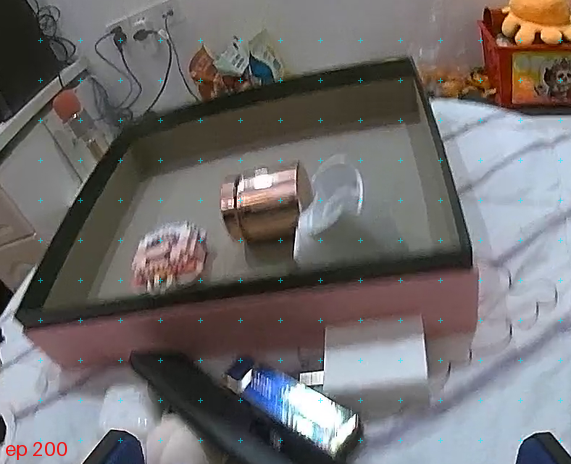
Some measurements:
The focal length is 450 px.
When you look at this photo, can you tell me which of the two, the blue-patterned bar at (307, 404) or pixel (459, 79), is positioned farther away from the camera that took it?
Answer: pixel (459, 79)
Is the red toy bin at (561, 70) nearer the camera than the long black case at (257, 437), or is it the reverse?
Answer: long black case
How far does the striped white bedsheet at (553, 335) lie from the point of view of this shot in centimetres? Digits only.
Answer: 19.2
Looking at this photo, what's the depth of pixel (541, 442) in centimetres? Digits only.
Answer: 8.4
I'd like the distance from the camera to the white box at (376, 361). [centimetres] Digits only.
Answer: 19.6
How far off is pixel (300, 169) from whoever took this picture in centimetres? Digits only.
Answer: 28.4
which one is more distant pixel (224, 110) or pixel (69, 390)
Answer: pixel (224, 110)
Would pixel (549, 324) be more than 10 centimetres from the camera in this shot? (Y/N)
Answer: Y
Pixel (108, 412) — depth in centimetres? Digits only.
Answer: 22.3
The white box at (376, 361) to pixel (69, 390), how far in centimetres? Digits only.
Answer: 21.0
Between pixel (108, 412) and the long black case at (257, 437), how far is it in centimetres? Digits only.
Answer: 10.2
